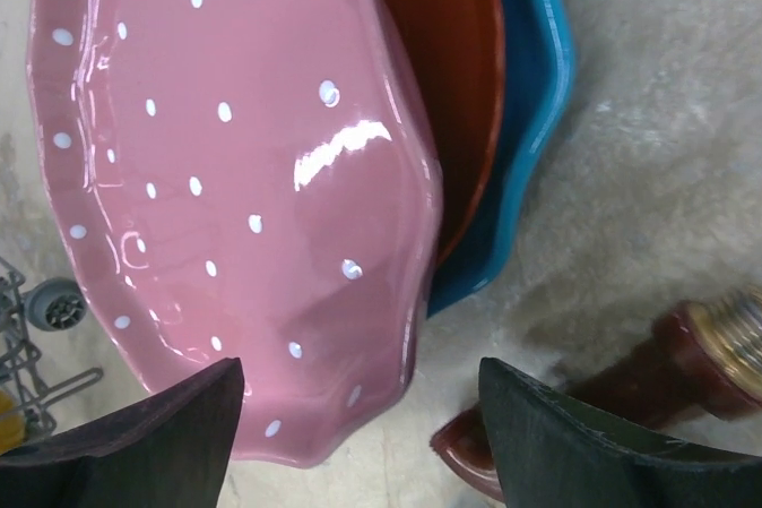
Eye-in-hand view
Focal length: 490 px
Prompt: Should the robot shift its gripper right or left to close the space between the gripper and the pink dotted plate near (237, 157)?
[a] left
[b] right
Response: a

Prompt: For a robot that picked up the blue plate near (540, 58), which way would it carry it to reach the pink dotted plate near (237, 157), left or right in the frame?
[a] left
[b] right
Response: a

Prompt: Does the blue plate near (540, 58) need to move down or up in the image so that it reaches the pink dotted plate near (237, 157)?
[a] down
[b] up
Response: a

